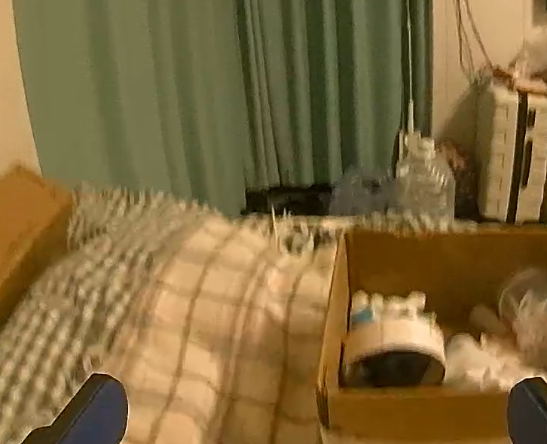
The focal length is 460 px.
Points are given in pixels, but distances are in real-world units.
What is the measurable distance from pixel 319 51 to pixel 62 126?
5.170ft

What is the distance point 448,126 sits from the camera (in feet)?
7.213

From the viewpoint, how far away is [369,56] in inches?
86.10

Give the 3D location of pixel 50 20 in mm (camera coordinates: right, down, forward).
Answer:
(-487, -437, 855)

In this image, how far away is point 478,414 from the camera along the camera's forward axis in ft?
0.798

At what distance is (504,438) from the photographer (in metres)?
0.250

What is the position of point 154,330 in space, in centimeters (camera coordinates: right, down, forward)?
(-11.2, 10.0, 41.5)

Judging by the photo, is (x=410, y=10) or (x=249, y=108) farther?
(x=249, y=108)

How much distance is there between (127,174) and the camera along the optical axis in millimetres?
1218

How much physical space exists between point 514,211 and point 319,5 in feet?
4.435

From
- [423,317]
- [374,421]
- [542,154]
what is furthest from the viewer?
[542,154]

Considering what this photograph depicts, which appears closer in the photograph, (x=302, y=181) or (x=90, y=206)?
(x=90, y=206)

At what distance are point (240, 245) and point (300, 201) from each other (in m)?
1.808

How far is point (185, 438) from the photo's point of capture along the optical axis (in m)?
0.318

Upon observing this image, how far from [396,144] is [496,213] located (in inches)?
26.78

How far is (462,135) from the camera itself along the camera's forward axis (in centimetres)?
217.7

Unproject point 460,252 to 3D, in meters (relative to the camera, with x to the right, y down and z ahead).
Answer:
(0.170, 0.027, 0.399)

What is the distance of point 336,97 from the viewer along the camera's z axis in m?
2.284

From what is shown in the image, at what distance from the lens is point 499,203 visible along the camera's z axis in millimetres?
1864

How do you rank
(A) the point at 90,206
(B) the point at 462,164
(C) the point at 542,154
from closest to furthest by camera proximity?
1. (A) the point at 90,206
2. (C) the point at 542,154
3. (B) the point at 462,164

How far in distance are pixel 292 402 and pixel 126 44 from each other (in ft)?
3.631

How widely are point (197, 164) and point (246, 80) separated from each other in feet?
2.447

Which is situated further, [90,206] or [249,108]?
[249,108]
